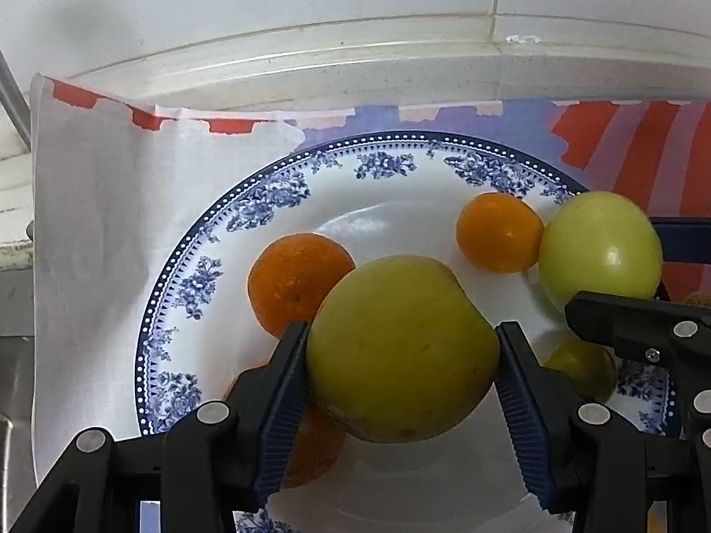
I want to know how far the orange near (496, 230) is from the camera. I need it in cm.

16.8 centimeters.

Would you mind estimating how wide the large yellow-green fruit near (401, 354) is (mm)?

42 millimeters.

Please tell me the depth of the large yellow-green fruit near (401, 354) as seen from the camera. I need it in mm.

89 millimeters.

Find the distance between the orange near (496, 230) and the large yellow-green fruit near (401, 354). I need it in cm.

9.0 centimeters.

